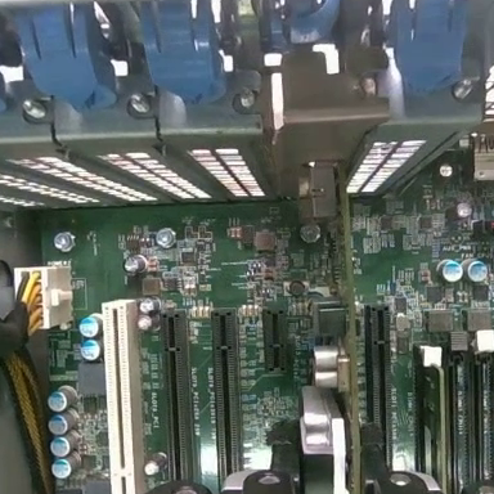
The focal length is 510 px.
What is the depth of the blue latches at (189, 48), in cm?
8.6
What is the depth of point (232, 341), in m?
0.205
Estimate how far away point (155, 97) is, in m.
0.095
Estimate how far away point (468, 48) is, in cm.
9.4
